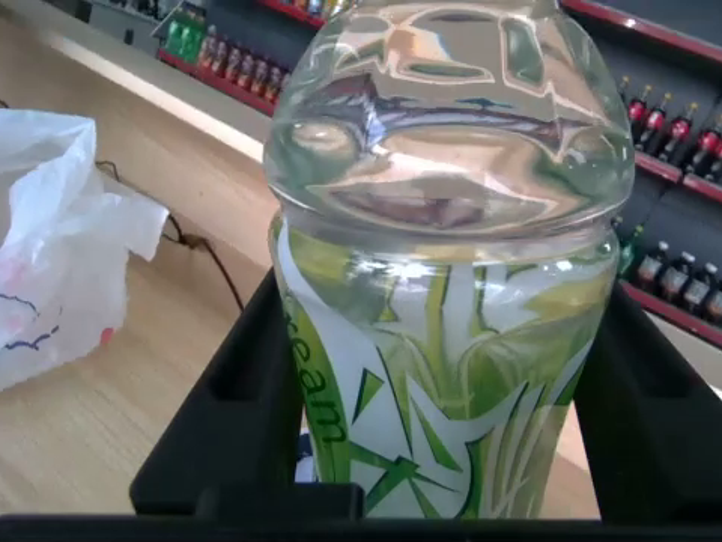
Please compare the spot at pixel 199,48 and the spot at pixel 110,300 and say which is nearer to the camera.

the spot at pixel 110,300

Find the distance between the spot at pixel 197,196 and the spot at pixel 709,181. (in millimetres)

~1608 millimeters

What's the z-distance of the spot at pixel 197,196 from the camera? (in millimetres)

~595 millimeters

